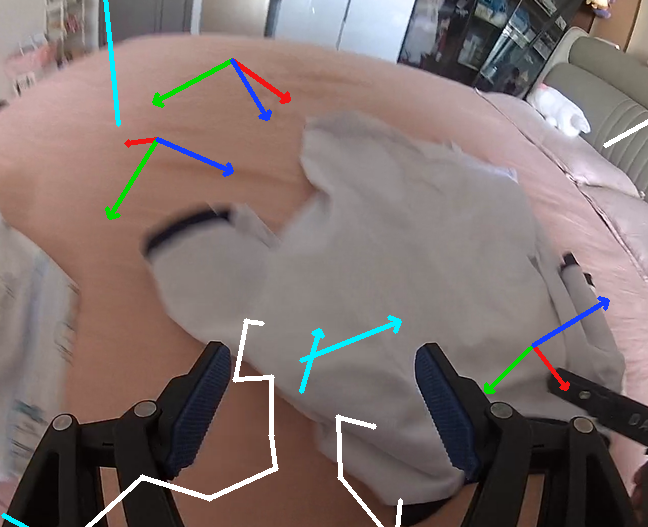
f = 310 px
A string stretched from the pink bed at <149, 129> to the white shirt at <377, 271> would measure 14.1 inches.
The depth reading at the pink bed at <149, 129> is 14.1 inches.
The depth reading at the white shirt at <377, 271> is 9.2 inches.
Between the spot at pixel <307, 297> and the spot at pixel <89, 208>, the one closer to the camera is the spot at pixel <307, 297>.
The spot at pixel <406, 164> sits 15.4 inches from the camera.
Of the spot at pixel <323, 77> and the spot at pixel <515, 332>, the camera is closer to the spot at pixel <515, 332>.
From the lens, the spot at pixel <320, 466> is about 5.8 inches away.
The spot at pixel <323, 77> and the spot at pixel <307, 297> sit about 25.0 inches from each other.
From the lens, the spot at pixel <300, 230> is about 10.3 inches away.
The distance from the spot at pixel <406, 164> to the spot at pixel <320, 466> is 14.1 inches.
